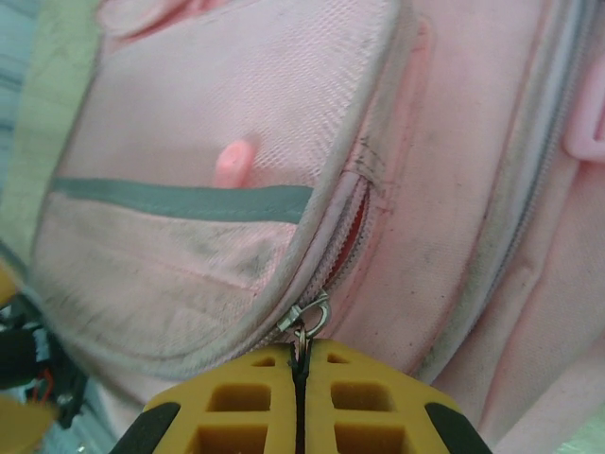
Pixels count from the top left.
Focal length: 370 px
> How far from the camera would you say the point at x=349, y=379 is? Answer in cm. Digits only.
7.1
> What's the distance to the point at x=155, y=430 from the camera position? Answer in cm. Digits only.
5.5
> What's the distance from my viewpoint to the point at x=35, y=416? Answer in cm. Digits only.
13.0
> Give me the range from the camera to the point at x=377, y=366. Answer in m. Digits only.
0.076
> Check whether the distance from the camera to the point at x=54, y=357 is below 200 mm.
no
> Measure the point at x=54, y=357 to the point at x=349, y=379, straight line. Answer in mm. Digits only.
455
